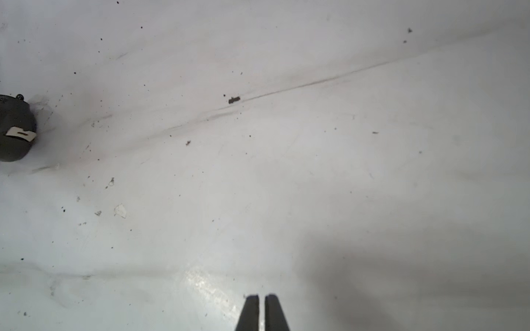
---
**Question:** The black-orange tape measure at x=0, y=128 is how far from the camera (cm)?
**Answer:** 21.3 centimetres

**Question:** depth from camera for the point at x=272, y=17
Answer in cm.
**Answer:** 16.3 centimetres

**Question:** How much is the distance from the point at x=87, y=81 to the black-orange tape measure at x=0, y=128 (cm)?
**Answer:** 8.3 centimetres

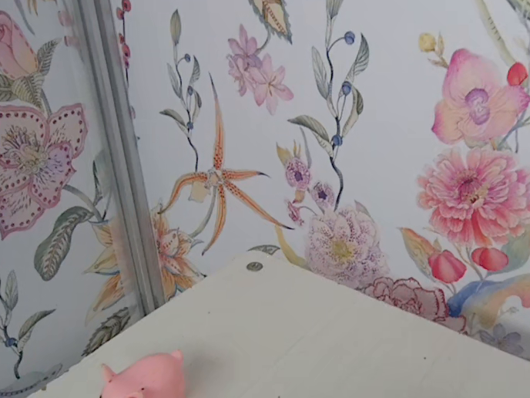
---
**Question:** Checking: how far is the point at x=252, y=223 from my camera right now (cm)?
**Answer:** 72.2 centimetres

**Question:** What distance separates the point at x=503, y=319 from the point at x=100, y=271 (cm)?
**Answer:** 59.6 centimetres

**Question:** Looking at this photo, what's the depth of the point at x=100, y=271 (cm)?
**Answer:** 84.3 centimetres

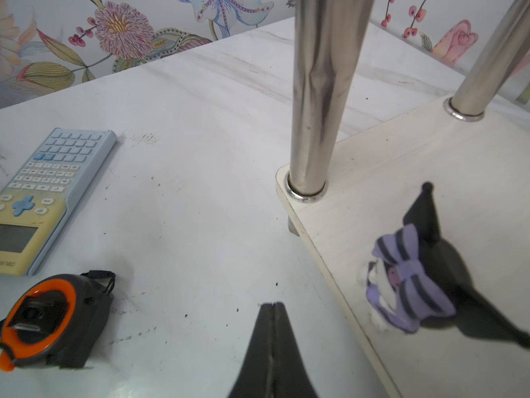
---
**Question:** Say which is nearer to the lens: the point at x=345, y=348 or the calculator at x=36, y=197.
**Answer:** The point at x=345, y=348

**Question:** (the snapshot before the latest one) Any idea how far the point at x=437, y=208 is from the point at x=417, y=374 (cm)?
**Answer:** 28.3 centimetres

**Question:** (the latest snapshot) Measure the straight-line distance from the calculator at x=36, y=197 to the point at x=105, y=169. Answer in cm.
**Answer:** 6.4 centimetres

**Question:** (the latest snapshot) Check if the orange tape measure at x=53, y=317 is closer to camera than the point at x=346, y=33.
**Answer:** No

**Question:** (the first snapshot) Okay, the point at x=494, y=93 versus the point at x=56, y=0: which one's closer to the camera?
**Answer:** The point at x=494, y=93

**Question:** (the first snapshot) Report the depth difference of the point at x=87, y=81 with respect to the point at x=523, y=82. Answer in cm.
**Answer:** 11.8 centimetres

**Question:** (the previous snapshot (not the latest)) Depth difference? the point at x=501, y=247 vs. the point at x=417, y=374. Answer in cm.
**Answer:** 21.8 centimetres

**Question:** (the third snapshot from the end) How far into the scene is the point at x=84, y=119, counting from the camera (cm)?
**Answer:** 21.7 centimetres

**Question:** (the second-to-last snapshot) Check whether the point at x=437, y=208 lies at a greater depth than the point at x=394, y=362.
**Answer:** Yes

